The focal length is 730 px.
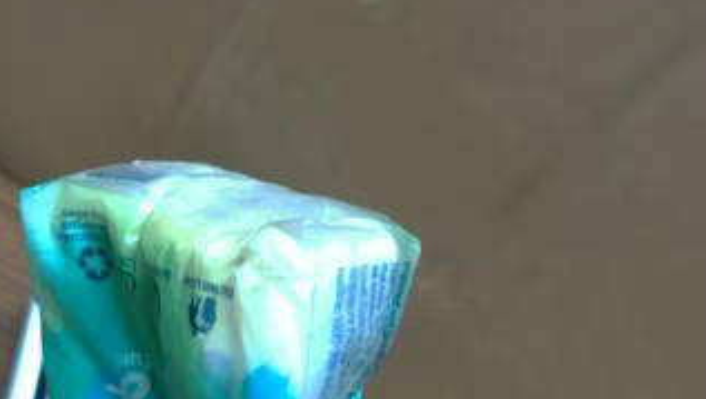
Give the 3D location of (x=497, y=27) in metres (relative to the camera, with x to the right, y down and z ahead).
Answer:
(0.053, -0.064, 0.279)

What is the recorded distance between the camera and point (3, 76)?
0.37 meters

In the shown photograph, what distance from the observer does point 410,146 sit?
1.046ft

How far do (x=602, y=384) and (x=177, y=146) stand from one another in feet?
0.78

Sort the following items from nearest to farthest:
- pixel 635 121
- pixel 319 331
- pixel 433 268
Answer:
pixel 319 331 → pixel 635 121 → pixel 433 268

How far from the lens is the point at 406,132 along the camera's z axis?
315 millimetres

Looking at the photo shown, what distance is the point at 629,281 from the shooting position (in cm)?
32.2

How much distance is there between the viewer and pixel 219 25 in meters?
0.32

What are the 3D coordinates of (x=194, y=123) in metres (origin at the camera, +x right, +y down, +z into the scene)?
(-0.078, -0.037, 0.348)

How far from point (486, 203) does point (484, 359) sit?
0.09 meters

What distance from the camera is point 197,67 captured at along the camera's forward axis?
0.33 metres

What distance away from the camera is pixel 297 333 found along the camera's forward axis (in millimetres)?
82

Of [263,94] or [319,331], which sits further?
[263,94]

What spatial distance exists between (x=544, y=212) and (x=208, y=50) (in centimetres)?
16.3

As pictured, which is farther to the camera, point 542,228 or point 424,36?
point 542,228

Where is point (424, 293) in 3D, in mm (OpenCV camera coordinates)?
(34, 46, 361)

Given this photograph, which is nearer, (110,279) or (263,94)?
(110,279)

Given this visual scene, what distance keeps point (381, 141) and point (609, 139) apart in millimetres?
91

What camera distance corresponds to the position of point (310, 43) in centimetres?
30.6

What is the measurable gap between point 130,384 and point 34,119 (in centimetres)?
32.3

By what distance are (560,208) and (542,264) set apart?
3.1cm

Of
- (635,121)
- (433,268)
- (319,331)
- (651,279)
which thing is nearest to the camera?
(319,331)

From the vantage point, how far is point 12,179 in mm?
401
